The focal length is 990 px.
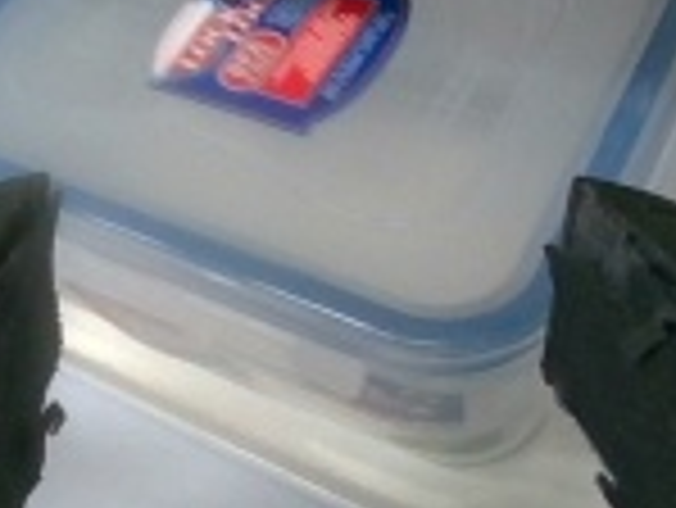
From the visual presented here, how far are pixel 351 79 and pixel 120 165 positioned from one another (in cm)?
3.8

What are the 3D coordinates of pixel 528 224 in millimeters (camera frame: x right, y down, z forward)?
(25, -4, 135)

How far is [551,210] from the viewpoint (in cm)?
13.6

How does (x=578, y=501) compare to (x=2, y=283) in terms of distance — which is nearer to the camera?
(x=2, y=283)

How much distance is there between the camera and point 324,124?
15.0cm

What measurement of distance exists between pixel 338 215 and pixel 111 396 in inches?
3.37

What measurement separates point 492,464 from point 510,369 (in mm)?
46

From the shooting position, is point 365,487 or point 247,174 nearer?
point 247,174

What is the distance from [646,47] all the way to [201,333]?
0.265 feet

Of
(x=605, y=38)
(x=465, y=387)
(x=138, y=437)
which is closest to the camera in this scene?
(x=465, y=387)

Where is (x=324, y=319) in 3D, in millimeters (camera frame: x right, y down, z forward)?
(-2, 9, 132)

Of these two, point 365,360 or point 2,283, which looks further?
point 365,360

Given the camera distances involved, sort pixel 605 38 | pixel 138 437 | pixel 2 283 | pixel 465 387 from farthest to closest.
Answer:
pixel 138 437, pixel 605 38, pixel 465 387, pixel 2 283

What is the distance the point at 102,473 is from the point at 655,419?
0.432 ft

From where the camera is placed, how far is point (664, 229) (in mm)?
90

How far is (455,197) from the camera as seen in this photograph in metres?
0.14

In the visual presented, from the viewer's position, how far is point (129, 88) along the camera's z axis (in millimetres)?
161

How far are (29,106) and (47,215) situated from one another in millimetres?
77

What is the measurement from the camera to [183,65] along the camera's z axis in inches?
6.30

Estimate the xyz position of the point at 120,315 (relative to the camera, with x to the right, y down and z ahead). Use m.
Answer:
(-0.039, 0.011, 0.175)

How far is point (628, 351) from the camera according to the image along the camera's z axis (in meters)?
0.09

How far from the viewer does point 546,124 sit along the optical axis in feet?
0.47

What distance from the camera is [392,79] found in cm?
15.4
